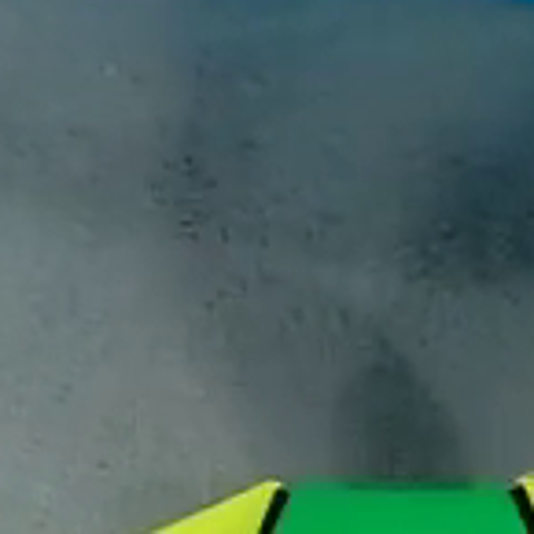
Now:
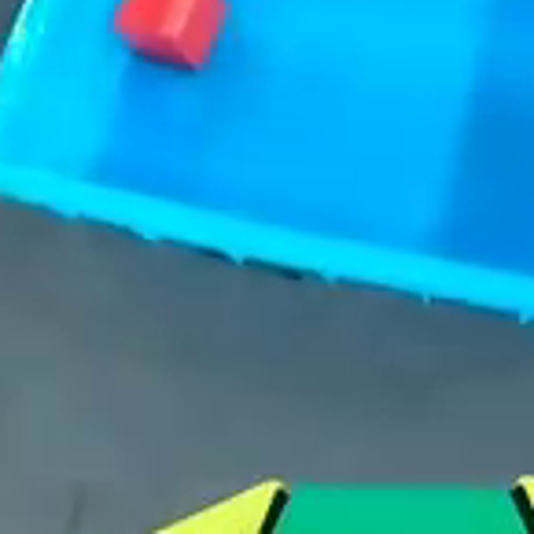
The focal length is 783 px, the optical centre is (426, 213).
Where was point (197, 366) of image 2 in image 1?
[40, 201]
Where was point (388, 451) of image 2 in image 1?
[479, 367]
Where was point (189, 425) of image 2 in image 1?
[36, 333]
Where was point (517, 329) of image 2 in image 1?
out of view
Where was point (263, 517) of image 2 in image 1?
on the gripper
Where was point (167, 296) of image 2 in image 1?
out of view
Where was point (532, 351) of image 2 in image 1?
out of view
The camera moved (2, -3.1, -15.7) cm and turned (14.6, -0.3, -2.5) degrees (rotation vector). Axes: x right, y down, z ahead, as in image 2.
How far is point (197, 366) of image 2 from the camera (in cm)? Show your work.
In image 1: (40, 201)
Lens distortion: too large to triangulate
Depth by eye ≈ 27.1 cm
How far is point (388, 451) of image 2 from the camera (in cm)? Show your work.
In image 1: (479, 367)
Lens distortion: too large to triangulate
Depth by eye ≈ 26.4 cm
